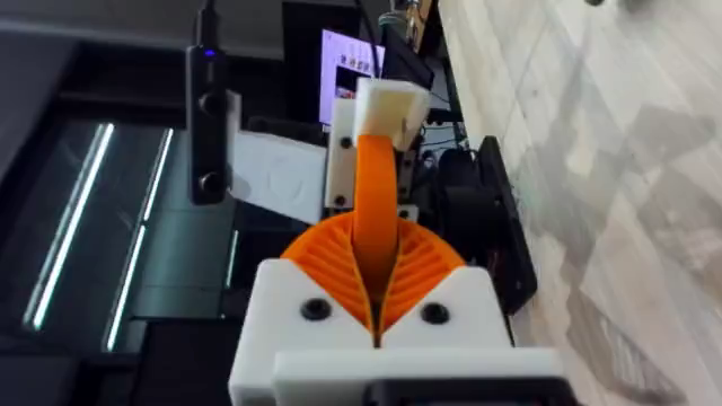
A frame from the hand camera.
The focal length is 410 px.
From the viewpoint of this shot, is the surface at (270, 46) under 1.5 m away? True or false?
false
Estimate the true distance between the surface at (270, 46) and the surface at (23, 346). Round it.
~2.5 m
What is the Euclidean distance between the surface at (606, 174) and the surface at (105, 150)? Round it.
I'd say 3.4 m.
